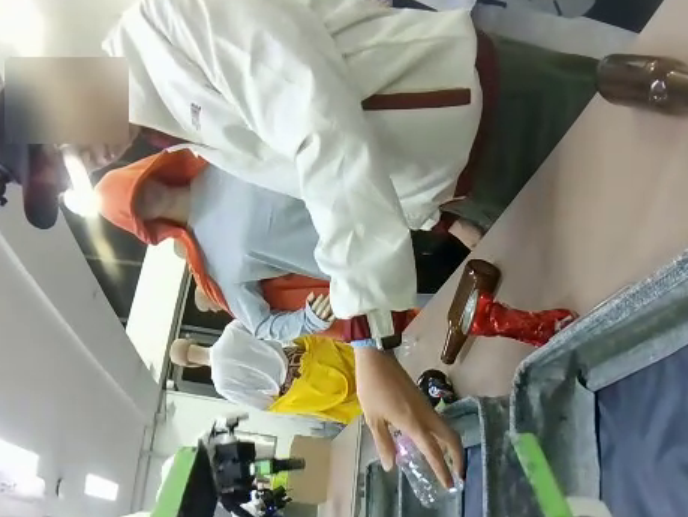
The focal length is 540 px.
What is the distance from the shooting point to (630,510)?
385 mm

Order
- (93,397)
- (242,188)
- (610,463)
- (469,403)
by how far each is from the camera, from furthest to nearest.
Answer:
(93,397) > (242,188) > (469,403) > (610,463)

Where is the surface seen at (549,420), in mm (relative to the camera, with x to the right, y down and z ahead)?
(208, 160, 502)

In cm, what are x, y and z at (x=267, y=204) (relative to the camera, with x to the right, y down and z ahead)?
(-18.6, -13.3, 131.5)

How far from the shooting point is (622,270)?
0.496m

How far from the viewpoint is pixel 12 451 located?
247.5 cm

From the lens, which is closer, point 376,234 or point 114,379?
point 376,234

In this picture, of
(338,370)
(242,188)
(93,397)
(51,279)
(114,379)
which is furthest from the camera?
(114,379)

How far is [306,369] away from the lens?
2.573m

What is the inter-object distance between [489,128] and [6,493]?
9.703ft

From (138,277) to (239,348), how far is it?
7.768 ft

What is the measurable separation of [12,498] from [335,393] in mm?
1929

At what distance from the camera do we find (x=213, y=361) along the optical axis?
251.4cm

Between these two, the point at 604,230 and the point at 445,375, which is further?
the point at 445,375

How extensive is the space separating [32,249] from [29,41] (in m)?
1.491

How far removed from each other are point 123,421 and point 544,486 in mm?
5000

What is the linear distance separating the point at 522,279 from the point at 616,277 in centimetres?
23.5

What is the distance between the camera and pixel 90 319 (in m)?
3.719

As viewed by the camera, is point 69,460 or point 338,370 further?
point 69,460

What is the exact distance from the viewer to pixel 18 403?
8.525ft

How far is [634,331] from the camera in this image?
0.400 m

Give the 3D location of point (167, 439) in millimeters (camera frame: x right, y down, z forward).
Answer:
(-1736, 1746, 4894)

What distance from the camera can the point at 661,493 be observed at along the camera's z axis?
0.353 metres
